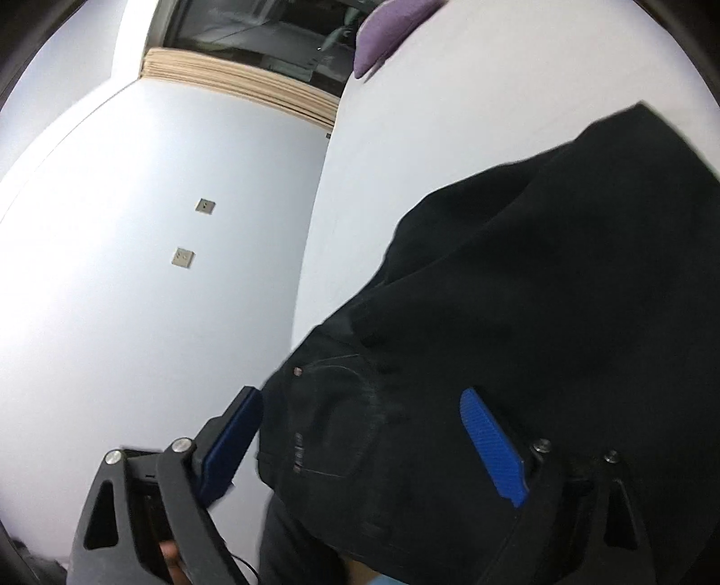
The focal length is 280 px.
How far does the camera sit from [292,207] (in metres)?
1.664

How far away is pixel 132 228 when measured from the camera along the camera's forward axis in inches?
39.49

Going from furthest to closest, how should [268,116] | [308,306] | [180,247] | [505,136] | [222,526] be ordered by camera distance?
[268,116]
[180,247]
[222,526]
[308,306]
[505,136]

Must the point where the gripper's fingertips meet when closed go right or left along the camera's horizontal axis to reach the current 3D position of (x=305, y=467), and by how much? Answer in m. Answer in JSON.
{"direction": "left", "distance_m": 0.055}

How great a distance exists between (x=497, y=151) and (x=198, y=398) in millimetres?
1213

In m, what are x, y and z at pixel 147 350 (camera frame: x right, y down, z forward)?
(-0.898, 0.155, 0.904)

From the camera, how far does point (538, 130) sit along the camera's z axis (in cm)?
12.3

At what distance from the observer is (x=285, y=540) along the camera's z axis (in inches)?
11.85

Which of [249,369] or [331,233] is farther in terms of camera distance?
[249,369]

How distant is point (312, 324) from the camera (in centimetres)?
40.2

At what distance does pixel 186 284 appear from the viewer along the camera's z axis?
110.5 centimetres

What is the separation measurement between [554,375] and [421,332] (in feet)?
0.269

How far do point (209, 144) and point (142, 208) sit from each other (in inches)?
28.82

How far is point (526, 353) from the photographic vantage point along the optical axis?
0.354 ft

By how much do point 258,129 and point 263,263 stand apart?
4.382 feet

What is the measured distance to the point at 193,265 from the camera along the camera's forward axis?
1.157 m

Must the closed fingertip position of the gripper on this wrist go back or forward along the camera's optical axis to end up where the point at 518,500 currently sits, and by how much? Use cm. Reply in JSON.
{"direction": "back", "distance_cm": 7.4}

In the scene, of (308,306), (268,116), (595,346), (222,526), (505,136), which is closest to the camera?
(595,346)

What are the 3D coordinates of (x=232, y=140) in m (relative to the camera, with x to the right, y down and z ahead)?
(-0.940, -1.270, 1.572)

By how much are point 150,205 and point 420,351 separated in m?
1.621

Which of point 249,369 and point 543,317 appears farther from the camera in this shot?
point 249,369

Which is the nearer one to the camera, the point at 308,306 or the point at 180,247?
the point at 308,306

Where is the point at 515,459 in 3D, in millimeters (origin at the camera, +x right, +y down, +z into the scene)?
(47, 44, 65)

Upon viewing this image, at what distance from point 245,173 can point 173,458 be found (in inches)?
74.77

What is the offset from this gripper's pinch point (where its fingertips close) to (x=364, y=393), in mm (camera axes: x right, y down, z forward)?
(2, 24, 74)

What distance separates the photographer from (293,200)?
5.557 feet

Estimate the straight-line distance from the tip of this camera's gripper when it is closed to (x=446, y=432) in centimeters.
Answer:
5.3
